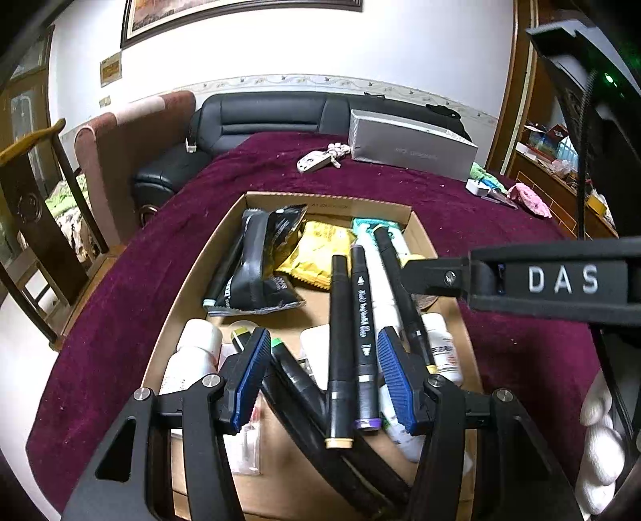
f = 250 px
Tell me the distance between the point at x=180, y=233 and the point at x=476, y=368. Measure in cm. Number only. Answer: 31.3
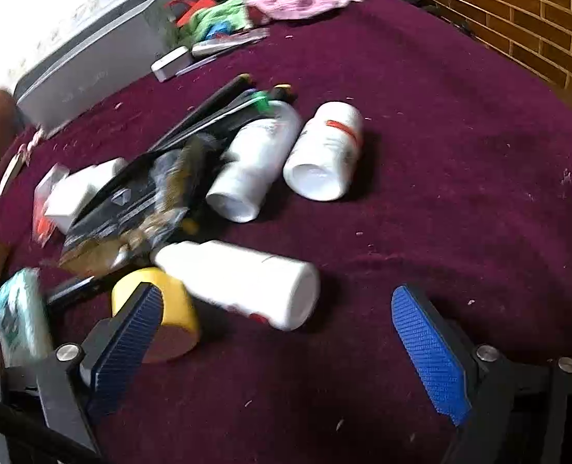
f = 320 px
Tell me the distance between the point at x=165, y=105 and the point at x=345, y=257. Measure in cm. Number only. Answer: 28.6
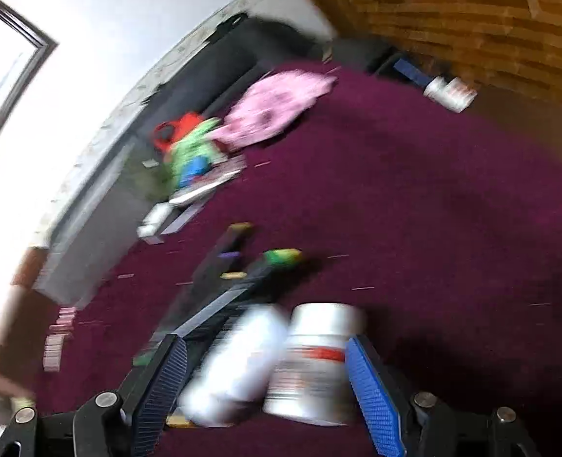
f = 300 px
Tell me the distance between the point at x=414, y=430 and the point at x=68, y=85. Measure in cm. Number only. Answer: 181.3
